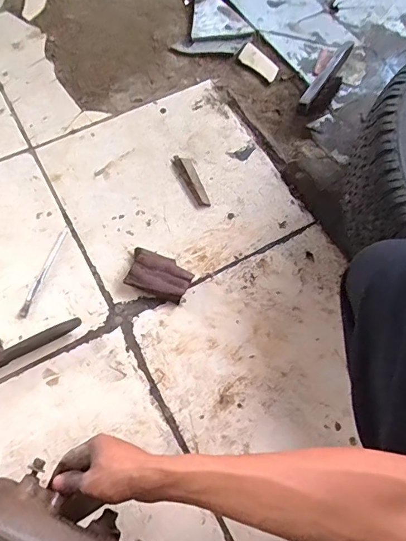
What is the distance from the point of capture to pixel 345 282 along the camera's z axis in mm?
444

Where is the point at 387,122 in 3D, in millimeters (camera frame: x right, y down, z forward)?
(280, -224, 663)

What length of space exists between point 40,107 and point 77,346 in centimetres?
51.0

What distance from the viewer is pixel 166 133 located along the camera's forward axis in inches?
34.53

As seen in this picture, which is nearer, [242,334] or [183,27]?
[242,334]

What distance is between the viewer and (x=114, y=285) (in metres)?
0.75

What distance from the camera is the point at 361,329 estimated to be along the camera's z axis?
42.3cm

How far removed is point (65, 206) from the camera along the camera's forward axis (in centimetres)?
80.9

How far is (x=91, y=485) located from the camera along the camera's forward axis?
1.488 ft

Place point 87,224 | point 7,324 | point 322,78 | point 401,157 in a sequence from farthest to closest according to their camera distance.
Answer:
point 322,78 → point 87,224 → point 7,324 → point 401,157

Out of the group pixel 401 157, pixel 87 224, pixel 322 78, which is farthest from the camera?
pixel 322 78

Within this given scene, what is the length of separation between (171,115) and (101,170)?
0.19 meters

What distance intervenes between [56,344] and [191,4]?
841 millimetres

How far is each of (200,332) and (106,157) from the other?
15.47 inches

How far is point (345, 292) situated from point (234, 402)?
0.31m

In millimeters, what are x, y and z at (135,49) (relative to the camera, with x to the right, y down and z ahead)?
(-151, -493, 976)

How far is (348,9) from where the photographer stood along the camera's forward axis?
103.3 cm

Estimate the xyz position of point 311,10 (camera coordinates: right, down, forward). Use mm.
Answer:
(254, -609, 1022)

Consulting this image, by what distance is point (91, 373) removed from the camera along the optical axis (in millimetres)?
686

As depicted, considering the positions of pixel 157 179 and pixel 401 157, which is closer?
pixel 401 157

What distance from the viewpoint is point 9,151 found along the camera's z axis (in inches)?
33.61

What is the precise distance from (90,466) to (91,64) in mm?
827

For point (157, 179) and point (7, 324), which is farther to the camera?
point (157, 179)
